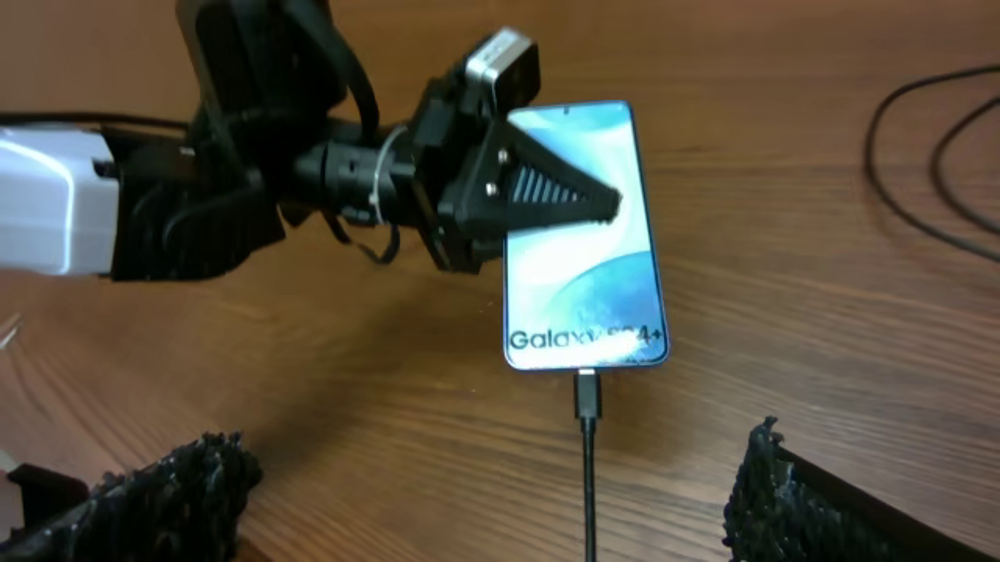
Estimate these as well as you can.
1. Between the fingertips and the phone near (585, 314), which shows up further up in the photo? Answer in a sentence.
The phone near (585, 314) is further up in the photo.
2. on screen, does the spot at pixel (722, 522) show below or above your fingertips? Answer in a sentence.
The spot at pixel (722, 522) appears below the fingertips in the photo.
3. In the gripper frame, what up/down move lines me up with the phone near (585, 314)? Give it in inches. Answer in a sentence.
The TCP, moving up or down in gripper coordinates to center on the phone near (585, 314), needs to go 1.6 inches down.
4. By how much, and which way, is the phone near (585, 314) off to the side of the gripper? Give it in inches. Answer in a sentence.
Seen from the wrist camera, the phone near (585, 314) is offset from the fingertips by 1.6 inches to the right.
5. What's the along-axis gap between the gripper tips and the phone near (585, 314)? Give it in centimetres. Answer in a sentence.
The gripper's remaining advance to be level with the phone near (585, 314) is 13.6 centimetres.
